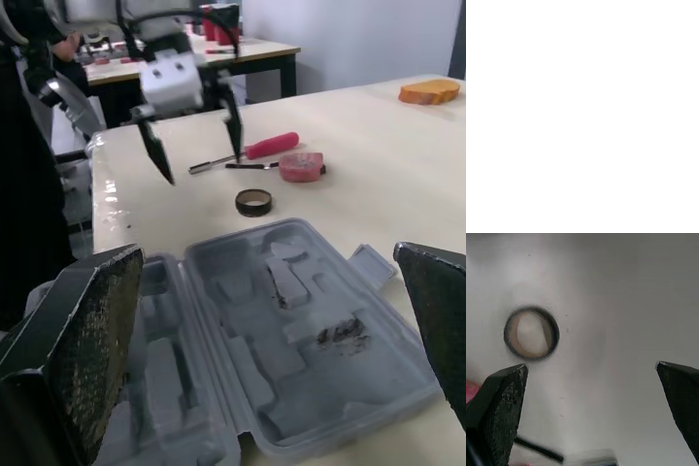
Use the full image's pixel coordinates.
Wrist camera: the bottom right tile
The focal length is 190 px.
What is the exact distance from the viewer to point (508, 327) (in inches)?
5.87

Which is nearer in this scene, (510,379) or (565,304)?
(510,379)

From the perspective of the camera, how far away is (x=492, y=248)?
132mm

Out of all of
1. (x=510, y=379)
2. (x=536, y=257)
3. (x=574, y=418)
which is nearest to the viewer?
(x=510, y=379)

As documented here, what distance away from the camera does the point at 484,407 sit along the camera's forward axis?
2.34 inches

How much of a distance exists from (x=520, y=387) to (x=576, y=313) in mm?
72

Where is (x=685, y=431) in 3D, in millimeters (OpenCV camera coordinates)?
(44, 35, 81)

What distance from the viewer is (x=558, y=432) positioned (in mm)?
172

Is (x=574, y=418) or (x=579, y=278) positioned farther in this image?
(x=574, y=418)

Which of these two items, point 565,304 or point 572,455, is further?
point 572,455

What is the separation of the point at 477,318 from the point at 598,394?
11.4cm

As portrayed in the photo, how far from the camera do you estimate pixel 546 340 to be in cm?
15.0

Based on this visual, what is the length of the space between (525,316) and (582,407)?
89 mm

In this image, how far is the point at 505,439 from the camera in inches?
2.76

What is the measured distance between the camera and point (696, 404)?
7.4cm

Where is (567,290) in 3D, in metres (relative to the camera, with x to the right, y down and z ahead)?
(-0.011, -0.043, 0.138)

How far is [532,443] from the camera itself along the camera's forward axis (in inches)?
7.02

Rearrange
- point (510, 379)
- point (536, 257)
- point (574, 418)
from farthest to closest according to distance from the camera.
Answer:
1. point (574, 418)
2. point (536, 257)
3. point (510, 379)

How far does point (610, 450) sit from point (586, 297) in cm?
13.3

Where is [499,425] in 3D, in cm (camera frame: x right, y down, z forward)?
(-2.9, 2.6, 6.5)

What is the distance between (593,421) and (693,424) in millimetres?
100

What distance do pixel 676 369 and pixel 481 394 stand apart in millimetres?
82

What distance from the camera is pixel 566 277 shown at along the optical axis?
0.443ft
